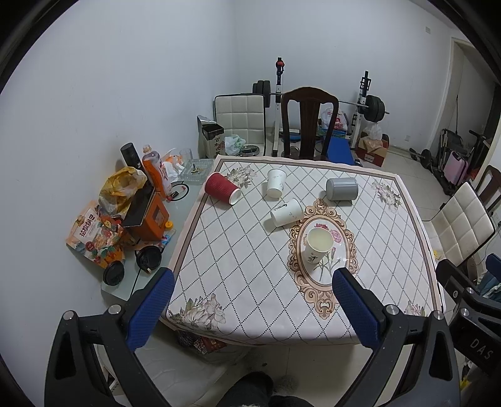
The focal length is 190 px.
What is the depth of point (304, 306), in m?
0.376
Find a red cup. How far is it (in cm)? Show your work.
Position in the image: (223, 190)
Edge pixels: (207, 178), (236, 201)
Span in the image = √((236 - 207)² + (201 - 178)²) = 37 px
Real span ≈ 11.4 cm
Depth = focal length · real span / span in the image = 190 · 11.4 / 37 = 58.5 cm
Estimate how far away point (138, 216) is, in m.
0.435
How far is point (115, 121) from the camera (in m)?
0.445
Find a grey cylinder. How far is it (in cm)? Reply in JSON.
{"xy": [338, 188], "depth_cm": 54.0}
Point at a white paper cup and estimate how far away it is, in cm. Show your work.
Position in the image: (277, 175)
Edge pixels: (276, 198), (277, 168)
Span in the image = √((277 - 276)² + (198 - 168)²) = 30 px
Real span ≈ 9.6 cm
Depth = focal length · real span / span in the image = 190 · 9.6 / 30 = 60.8 cm
